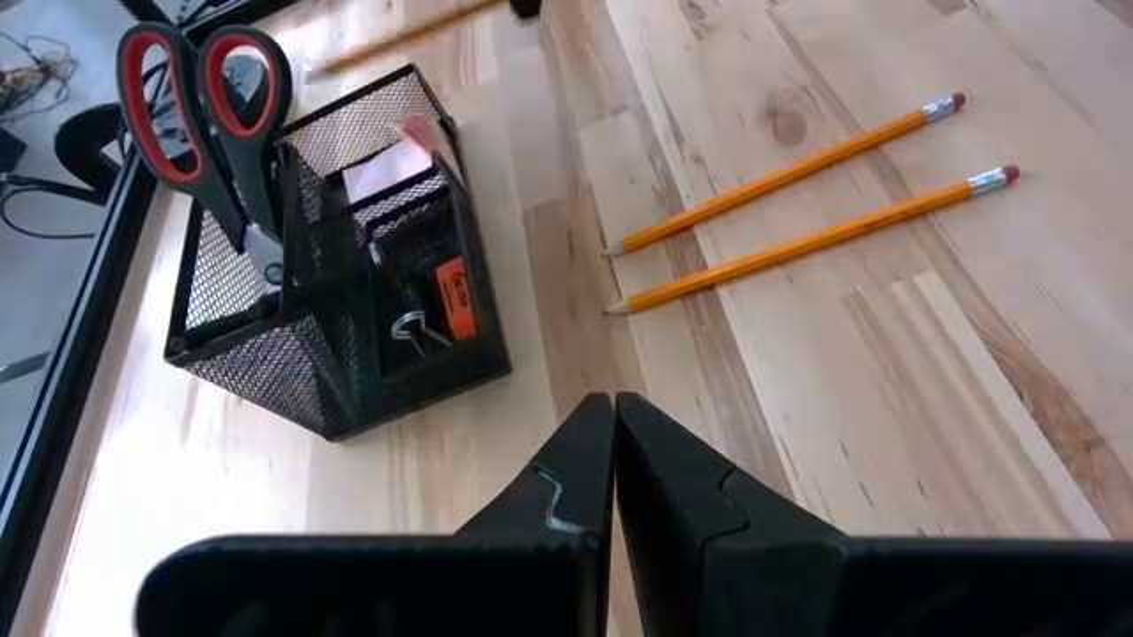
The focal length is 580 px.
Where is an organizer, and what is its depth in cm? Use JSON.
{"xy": [292, 345], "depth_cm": 23.4}
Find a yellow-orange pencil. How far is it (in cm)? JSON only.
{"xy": [997, 177], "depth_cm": 24.8}
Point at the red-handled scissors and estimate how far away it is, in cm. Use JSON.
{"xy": [222, 174], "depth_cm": 25.6}
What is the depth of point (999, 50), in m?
0.286
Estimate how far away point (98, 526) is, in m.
0.327
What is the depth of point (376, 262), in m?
0.282
